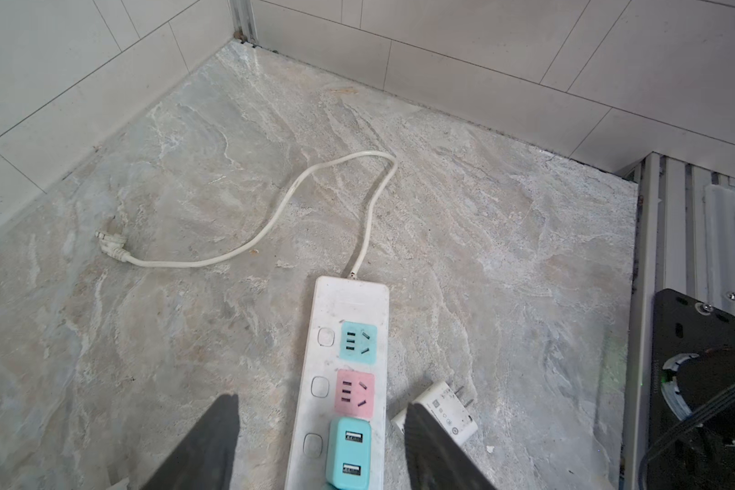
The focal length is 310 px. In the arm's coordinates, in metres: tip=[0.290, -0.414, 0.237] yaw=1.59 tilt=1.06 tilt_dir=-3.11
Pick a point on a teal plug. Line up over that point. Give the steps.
Teal plug: pixel (349, 452)
Where the gripper would land: (327, 429)
Offset right in the picture ≈ 0.016 m
Offset up in the picture ≈ -0.014 m
Picture right, in the arm's axes = (cos(yaw), sin(yaw)) = (cos(1.59), sin(1.59)) = (-0.019, 1.000)
Picture up, in the arm's axes = (-sin(yaw), cos(yaw)) = (-1.000, -0.019)
Move = offset right × picture right + offset up × picture up = 0.016 × (-0.019, 1.000) + (-0.014) × (-1.000, -0.019) = (0.014, 0.016) m
New position = tip + move = (0.290, -0.414) + (0.014, 0.016) = (0.304, -0.398) m
Length of the move = √(0.014² + 0.016²) = 0.021 m
Lined up before moving (within 0.02 m)? 0.021 ≥ 0.02, so no
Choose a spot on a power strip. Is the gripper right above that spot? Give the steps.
Power strip: pixel (346, 344)
Where the gripper would land: (327, 429)
Offset right in the picture ≈ 0.018 m
Offset up in the picture ≈ 0.065 m
Picture right, in the arm's axes = (cos(yaw), sin(yaw)) = (cos(1.59), sin(1.59)) = (-0.019, 1.000)
Picture up, in the arm's axes = (-sin(yaw), cos(yaw)) = (-1.000, -0.019)
Move = offset right × picture right + offset up × picture up = 0.018 × (-0.019, 1.000) + 0.065 × (-1.000, -0.019) = (-0.065, 0.017) m
New position = tip + move = (0.290, -0.414) + (-0.065, 0.017) = (0.225, -0.397) m
Length of the move = √((-0.065)² + 0.017²) = 0.067 m
Lined up (within 0.02 m)? 0.067 ≥ 0.02, so no
